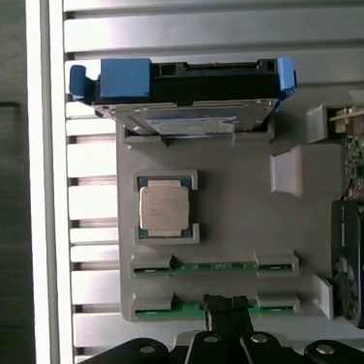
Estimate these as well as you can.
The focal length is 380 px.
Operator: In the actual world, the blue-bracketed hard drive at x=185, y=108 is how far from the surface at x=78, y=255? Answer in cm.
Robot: roughly 21.7 cm
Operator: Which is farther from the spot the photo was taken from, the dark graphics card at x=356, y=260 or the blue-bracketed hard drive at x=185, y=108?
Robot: That's the dark graphics card.
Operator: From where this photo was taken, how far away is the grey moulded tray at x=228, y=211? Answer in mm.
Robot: Roughly 347 mm from the viewpoint.
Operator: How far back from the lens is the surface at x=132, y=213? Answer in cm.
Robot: The camera is 35.6 cm from the surface at x=132, y=213.
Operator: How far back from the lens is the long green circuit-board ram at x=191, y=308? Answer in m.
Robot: The camera is 0.336 m from the long green circuit-board ram at x=191, y=308.
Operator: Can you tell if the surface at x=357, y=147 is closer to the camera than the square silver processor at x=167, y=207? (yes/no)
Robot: Yes
